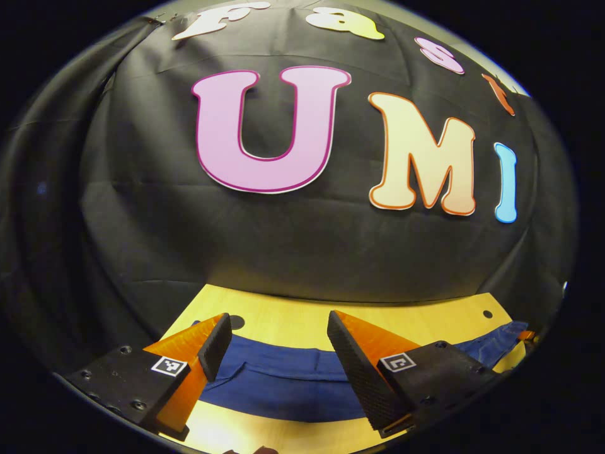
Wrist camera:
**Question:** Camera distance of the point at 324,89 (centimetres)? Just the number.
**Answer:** 29.4

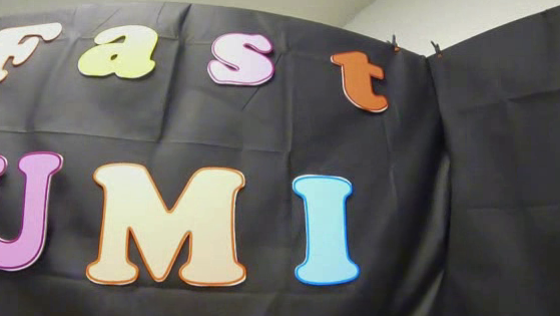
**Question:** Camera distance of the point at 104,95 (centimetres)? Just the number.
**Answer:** 68.0

